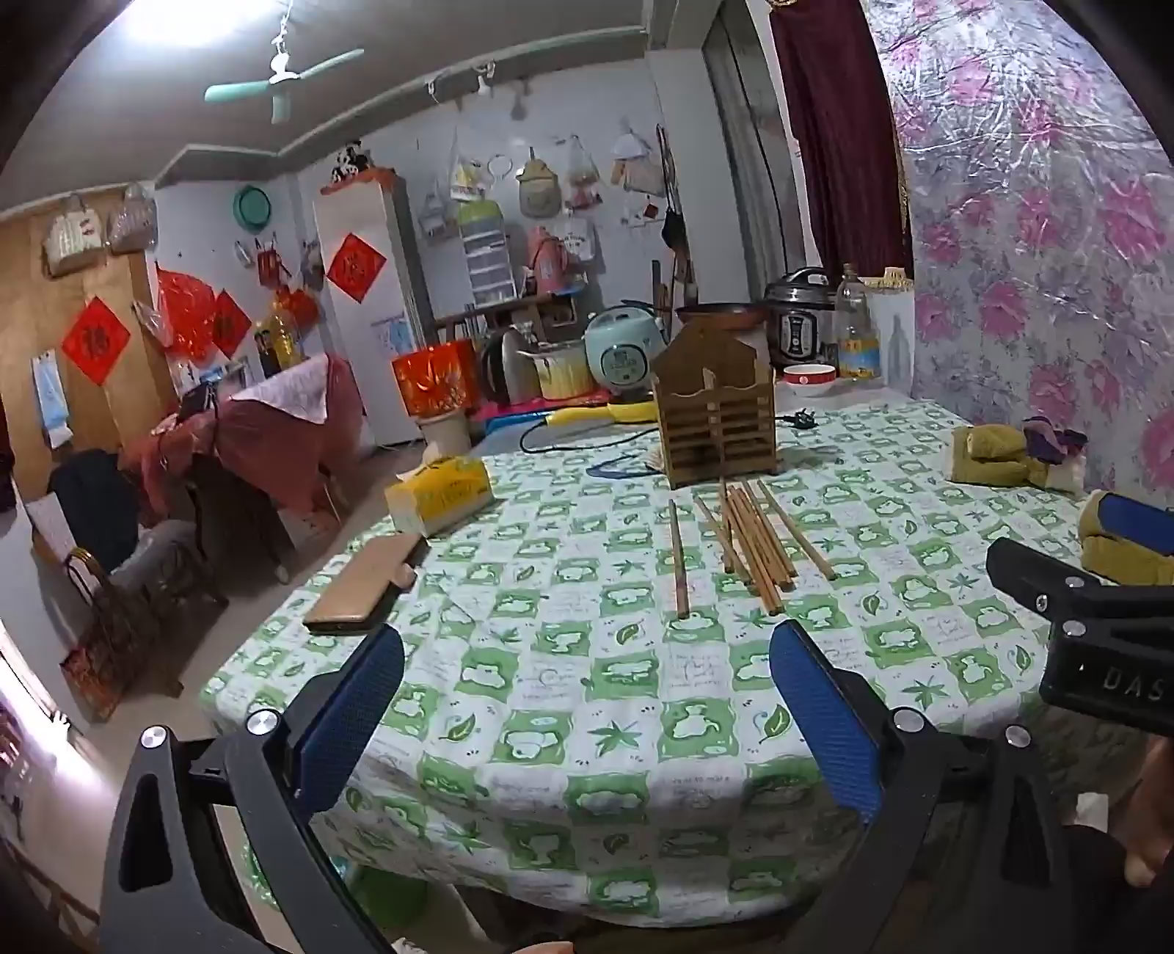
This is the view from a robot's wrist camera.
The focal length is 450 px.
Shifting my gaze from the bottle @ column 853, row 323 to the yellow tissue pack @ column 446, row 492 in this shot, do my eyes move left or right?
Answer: left
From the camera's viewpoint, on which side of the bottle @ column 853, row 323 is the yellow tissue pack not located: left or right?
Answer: right
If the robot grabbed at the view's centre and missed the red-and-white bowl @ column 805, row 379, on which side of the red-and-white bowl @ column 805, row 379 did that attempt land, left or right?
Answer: left
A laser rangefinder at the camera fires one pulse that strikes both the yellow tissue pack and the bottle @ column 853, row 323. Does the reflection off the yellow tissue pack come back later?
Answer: no
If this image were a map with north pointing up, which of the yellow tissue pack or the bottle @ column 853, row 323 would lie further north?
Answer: the bottle
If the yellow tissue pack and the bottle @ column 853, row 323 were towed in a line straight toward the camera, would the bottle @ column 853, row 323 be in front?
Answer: no
